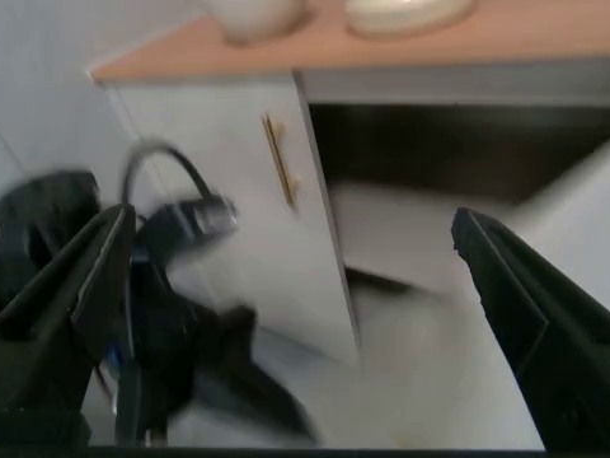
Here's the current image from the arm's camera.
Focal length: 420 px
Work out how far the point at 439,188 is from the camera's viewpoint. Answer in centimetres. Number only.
77.1
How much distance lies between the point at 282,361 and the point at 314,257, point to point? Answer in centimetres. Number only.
43.8
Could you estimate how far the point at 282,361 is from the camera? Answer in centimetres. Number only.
105.9
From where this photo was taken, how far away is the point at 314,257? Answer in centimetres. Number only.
73.7
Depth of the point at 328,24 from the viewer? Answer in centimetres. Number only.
50.0
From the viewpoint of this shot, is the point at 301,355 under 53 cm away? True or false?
false
